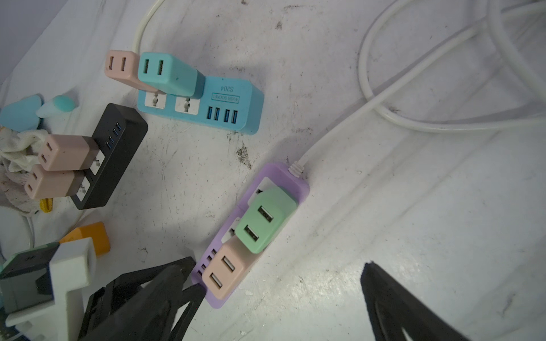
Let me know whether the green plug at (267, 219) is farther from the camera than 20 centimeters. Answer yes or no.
no
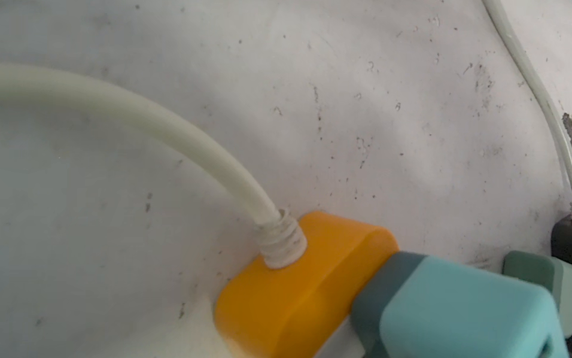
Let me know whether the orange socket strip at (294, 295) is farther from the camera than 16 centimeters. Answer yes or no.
no
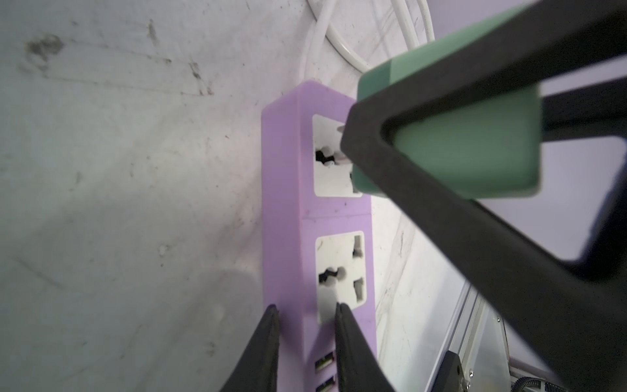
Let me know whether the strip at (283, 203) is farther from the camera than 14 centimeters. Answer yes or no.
no
